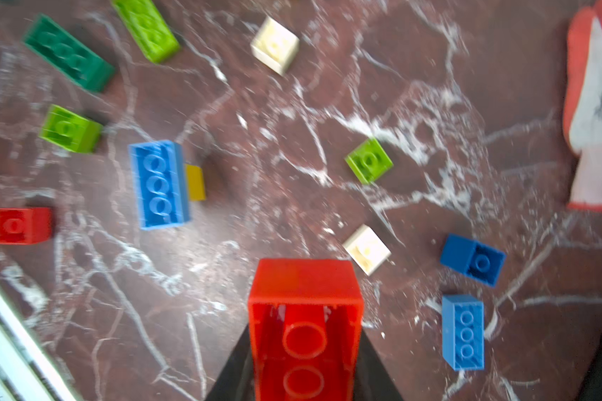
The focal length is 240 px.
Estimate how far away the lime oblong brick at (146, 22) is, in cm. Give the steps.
Actual span: about 3.4 cm
Opposite edges: (130, 33), (160, 14)
Apparent span = sqrt((160 - 130)^2 + (33 - 14)^2) = 36 px
Depth = focal length * actual span / apparent span = 240 * 3.4 / 36 = 22.7 cm
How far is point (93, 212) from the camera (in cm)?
24.8
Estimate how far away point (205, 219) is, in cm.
25.3
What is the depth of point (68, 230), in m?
0.25
